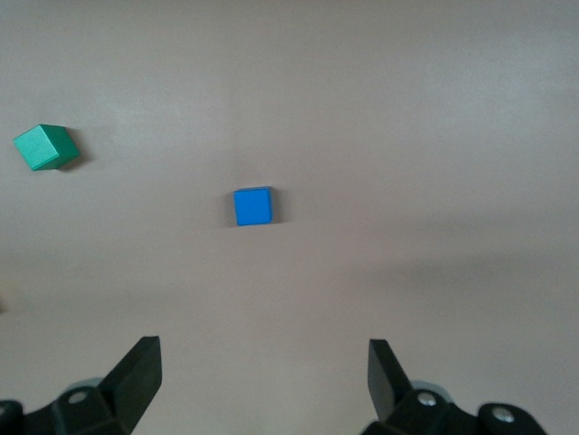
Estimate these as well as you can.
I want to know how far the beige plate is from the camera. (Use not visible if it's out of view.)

not visible

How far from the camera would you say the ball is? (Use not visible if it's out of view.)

not visible

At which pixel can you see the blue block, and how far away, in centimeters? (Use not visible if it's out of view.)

x=252, y=206, 50.0 cm

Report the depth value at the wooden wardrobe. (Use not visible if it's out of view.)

not visible

